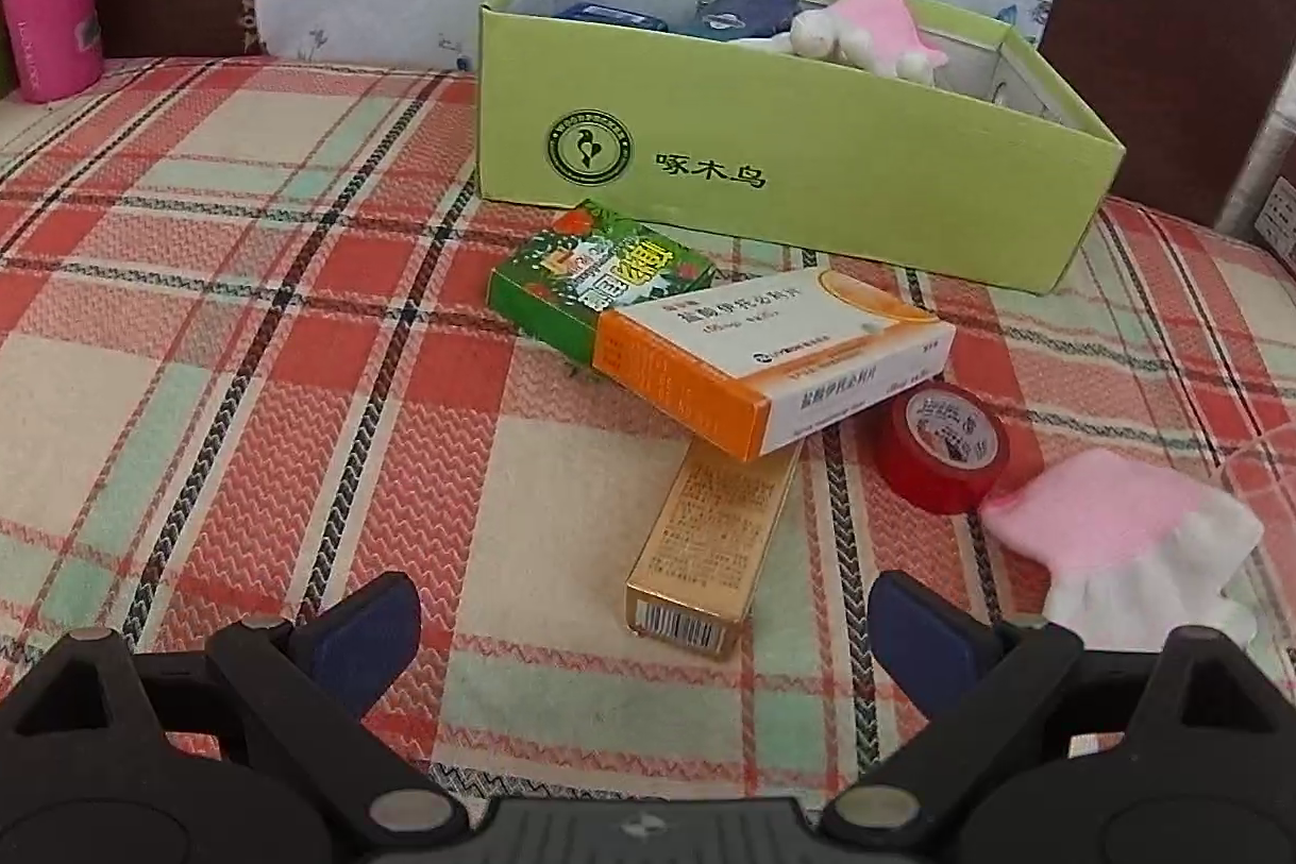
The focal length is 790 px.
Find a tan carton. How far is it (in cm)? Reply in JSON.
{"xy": [712, 541], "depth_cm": 20.5}
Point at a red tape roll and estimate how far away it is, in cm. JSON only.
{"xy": [946, 445], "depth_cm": 24.9}
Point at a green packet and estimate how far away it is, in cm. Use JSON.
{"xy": [595, 275], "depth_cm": 28.1}
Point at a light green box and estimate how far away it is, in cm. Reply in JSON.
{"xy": [792, 169], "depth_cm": 31.3}
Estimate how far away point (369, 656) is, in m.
0.12
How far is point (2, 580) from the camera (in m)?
0.17
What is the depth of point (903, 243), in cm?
33.6
